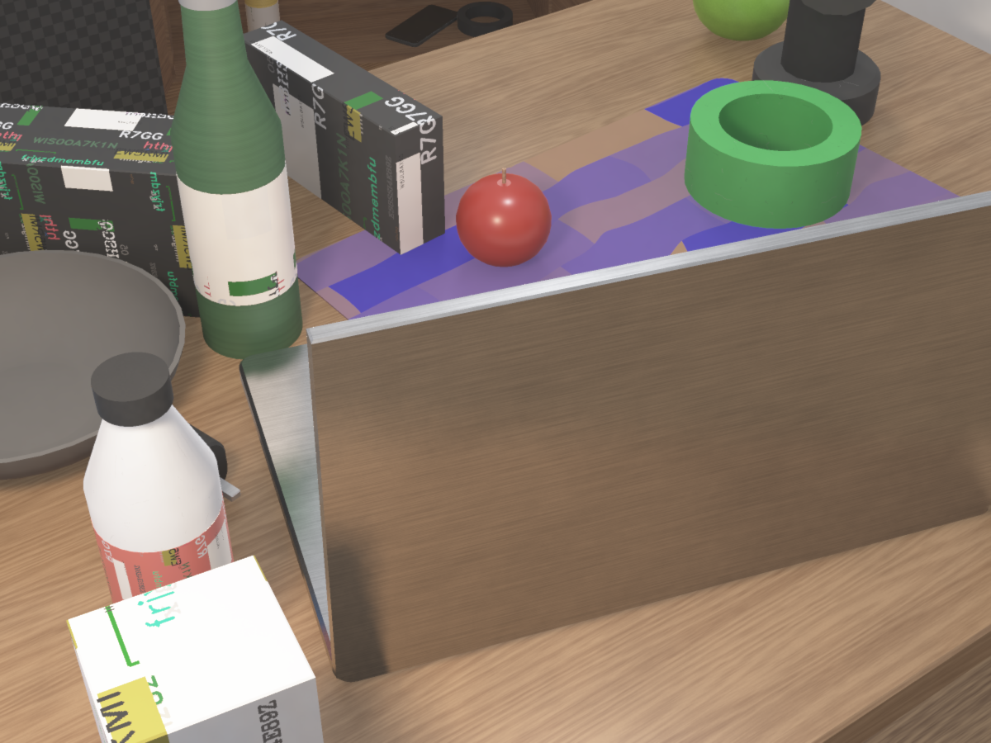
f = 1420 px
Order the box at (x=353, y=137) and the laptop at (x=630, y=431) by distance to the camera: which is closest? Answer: the laptop
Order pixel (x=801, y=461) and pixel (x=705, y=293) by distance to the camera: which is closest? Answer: pixel (x=705, y=293)
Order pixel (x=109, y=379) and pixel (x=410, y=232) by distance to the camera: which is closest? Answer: pixel (x=109, y=379)
